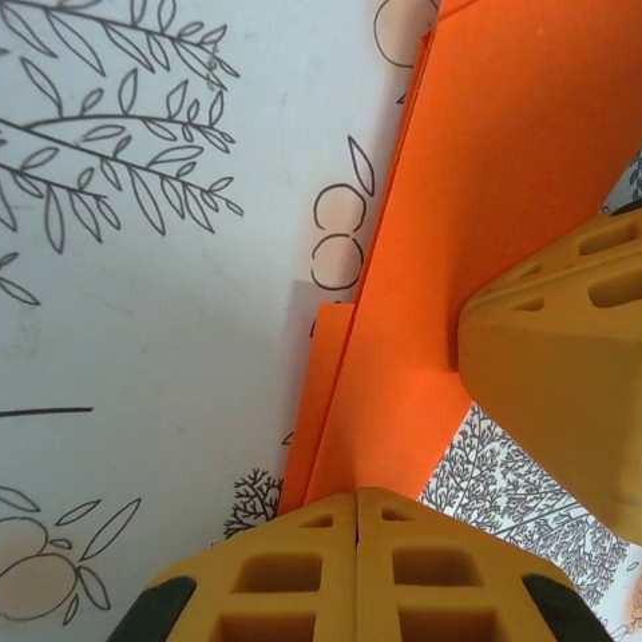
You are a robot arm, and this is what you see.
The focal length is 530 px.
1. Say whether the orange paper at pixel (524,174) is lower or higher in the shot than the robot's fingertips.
Higher
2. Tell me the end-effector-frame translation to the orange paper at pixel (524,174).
2.9 cm right, 5.5 cm up and 2.5 cm forward
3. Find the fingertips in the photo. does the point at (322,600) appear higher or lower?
Lower
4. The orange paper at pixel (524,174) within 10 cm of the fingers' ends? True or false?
True
